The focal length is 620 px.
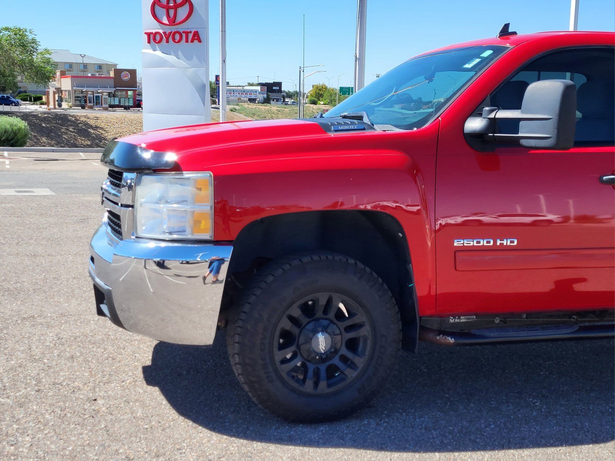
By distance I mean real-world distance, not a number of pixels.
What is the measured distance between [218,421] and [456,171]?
5.47ft

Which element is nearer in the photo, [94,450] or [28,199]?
[94,450]

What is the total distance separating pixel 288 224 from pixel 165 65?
14.5 metres

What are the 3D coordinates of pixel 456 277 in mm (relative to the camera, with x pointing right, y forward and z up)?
(717, 2959, -226)

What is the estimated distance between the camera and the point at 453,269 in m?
2.95

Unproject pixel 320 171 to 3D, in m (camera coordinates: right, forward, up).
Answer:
(0.06, 2.77, 0.26)

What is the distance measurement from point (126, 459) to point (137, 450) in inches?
2.9

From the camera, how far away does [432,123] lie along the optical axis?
2.97 metres

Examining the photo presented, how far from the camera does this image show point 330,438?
2.88 meters

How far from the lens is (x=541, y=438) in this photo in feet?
9.59

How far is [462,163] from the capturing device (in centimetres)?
291

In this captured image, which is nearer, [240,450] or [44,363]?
[240,450]

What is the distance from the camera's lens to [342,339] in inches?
116

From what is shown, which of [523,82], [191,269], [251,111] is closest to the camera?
[191,269]

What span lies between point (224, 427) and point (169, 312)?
0.65 m

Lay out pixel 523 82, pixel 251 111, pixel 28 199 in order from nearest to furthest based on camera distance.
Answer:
pixel 523 82 → pixel 28 199 → pixel 251 111

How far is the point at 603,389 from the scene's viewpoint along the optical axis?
3.53 meters

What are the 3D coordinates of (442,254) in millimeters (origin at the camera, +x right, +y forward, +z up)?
(639, 2916, -114)

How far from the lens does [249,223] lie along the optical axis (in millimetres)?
2750

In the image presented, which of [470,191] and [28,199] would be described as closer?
[470,191]

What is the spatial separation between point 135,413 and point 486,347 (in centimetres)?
233

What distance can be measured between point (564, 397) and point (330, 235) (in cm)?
159

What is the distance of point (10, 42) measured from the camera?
45.3m
